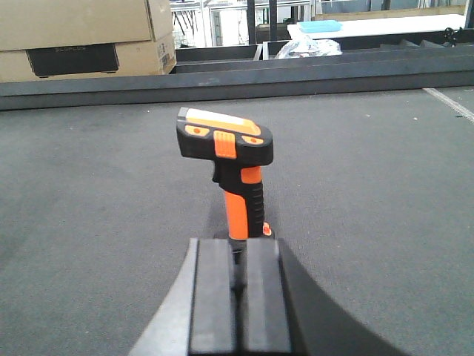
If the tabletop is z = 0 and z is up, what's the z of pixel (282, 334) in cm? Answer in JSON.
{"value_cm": 23.5}
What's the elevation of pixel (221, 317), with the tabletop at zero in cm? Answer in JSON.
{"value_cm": 23.6}
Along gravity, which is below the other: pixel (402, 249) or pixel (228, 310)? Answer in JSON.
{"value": "pixel (402, 249)"}
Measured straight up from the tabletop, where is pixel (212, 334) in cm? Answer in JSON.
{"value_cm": 23.7}
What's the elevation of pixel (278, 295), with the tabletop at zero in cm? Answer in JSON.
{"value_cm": 23.5}
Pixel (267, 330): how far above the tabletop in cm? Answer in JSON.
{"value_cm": 23.5}
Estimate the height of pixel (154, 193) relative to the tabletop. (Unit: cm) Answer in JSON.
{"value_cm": 0.0}
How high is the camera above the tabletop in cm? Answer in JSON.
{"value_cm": 30.3}
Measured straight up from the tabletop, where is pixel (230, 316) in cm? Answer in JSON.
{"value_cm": 23.6}
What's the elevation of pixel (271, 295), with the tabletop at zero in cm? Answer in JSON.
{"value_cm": 23.5}
